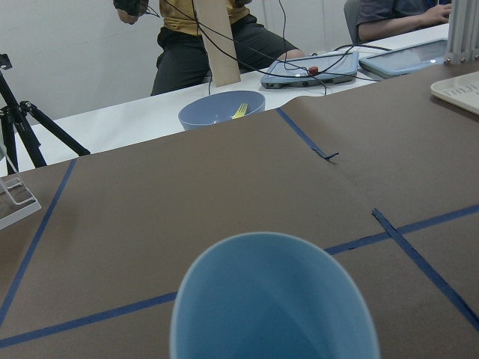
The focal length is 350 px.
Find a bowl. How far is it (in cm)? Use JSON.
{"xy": [213, 108], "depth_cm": 84.4}
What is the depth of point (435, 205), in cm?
37.2
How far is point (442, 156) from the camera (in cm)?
44.6
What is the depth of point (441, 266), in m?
0.305
